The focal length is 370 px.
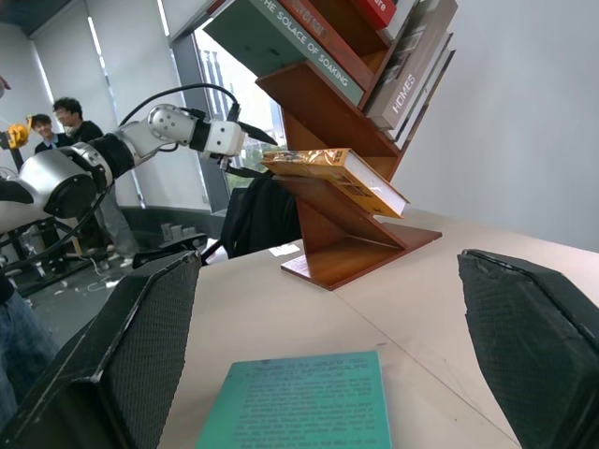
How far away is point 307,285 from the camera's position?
0.613 meters

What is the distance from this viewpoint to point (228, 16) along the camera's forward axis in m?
0.495

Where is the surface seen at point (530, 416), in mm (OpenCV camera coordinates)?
(45, 36, 69)

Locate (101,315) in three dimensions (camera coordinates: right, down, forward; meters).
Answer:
(-0.035, 0.017, 0.067)

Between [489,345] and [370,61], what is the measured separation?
628 mm

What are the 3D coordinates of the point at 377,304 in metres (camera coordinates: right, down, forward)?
(0.115, 0.112, 0.511)

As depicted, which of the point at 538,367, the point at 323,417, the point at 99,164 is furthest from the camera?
the point at 99,164

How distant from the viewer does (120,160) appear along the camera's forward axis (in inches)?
19.43

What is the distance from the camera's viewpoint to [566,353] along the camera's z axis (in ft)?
0.195

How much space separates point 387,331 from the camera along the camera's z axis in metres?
0.446

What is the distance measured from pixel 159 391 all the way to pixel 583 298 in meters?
0.082

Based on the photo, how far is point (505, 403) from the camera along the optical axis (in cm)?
7.7

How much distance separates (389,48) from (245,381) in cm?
53.8

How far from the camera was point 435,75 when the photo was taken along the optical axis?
0.636 metres

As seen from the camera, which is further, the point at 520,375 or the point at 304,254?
the point at 304,254

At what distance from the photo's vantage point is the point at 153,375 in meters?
0.069

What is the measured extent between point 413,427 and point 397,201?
1.064 ft

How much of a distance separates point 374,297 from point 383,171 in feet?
0.736

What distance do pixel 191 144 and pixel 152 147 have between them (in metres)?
0.056

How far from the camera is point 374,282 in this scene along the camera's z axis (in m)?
0.574

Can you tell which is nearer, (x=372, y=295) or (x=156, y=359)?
(x=156, y=359)

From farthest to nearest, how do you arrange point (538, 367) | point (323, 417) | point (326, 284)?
1. point (326, 284)
2. point (323, 417)
3. point (538, 367)
